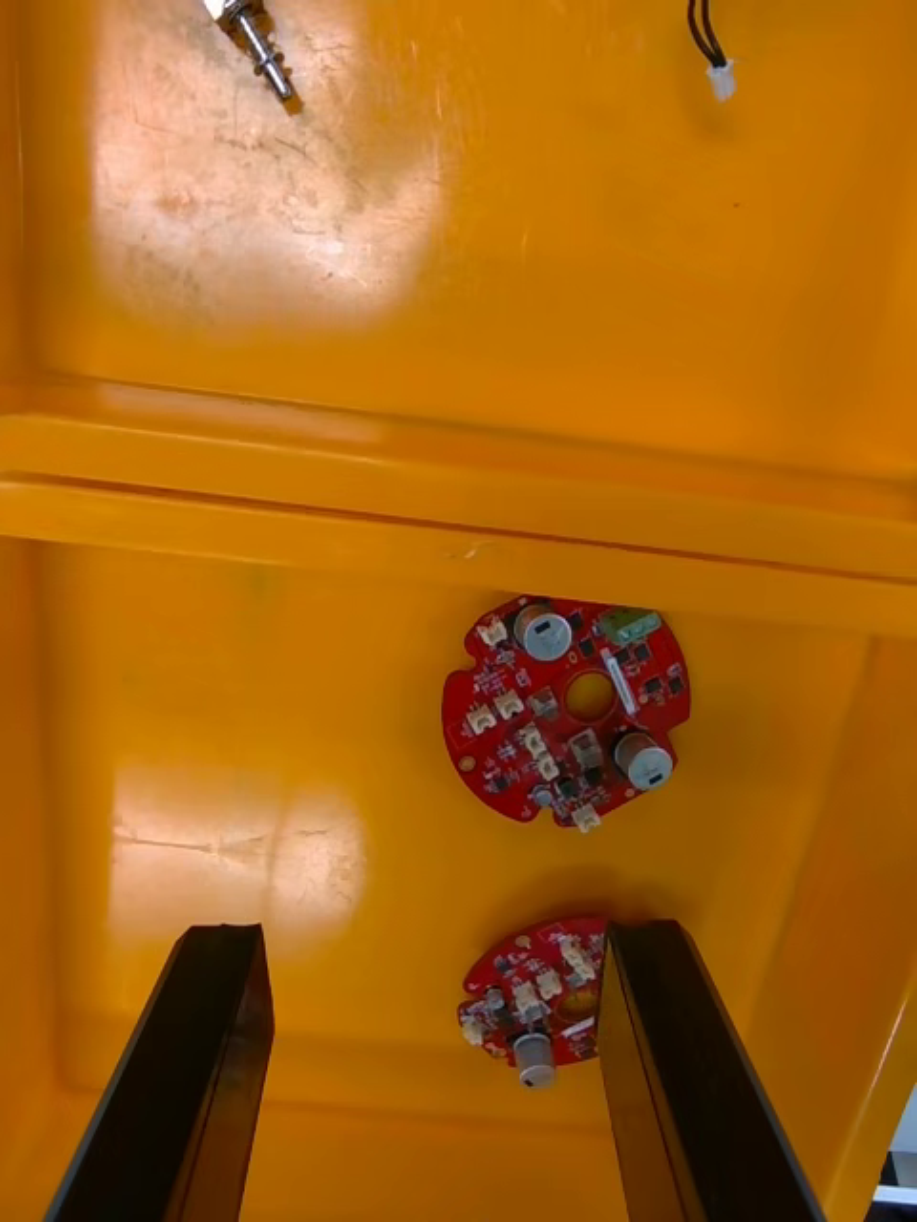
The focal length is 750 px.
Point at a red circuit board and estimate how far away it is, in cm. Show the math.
Position in the image: (501, 766)
Opposite edges: (443, 695), (672, 728)
Size in the image = sqrt((672 - 443)^2 + (728 - 695)^2) = 231 px
Actual size: about 8.7 cm
Distance from the camera = focal length * actual size / size in the image = 750 * 8.7 / 231 = 28.2 cm
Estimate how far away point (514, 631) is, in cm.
25.6
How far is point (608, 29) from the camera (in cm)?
21.6
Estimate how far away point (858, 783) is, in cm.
27.3
